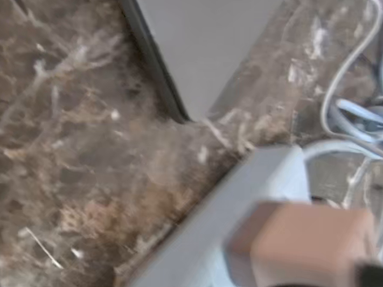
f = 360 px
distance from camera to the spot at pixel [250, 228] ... 18 cm
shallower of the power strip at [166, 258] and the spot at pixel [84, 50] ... the spot at pixel [84, 50]
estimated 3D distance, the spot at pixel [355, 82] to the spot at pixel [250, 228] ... 26 cm
